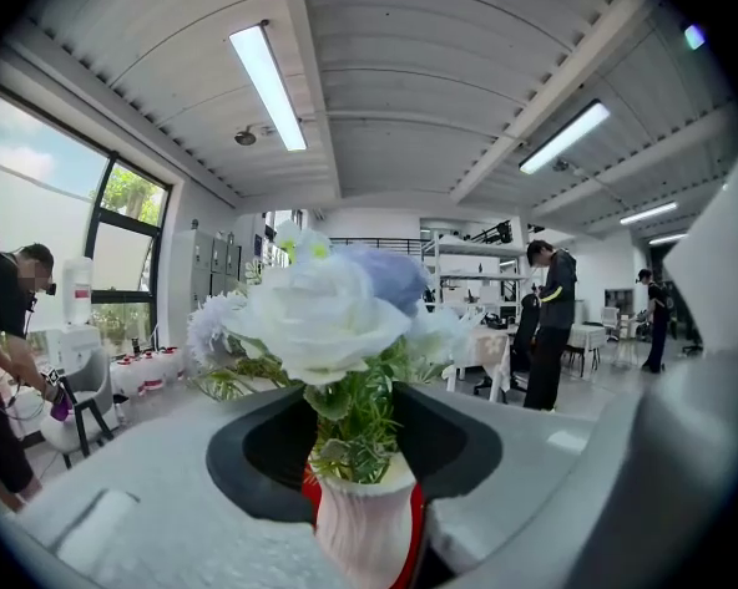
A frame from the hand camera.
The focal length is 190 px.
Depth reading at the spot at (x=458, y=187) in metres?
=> Roughly 2.65 m
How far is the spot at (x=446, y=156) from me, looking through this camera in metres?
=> Roughly 2.02 m
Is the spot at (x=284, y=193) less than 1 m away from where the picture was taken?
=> No
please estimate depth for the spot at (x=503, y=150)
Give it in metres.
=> Roughly 1.55 m
